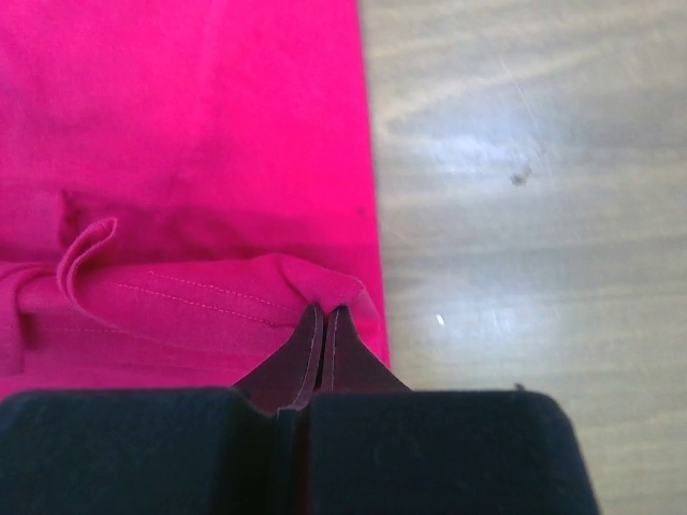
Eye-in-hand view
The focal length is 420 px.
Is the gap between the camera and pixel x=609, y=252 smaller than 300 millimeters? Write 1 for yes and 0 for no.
1

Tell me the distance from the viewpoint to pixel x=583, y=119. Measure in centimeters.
18.2 centimeters

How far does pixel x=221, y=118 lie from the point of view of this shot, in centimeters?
17.7 centimeters

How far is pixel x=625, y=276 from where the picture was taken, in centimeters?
19.6 centimeters

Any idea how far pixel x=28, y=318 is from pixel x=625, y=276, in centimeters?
25.7 centimeters

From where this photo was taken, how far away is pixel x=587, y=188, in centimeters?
18.8 centimeters

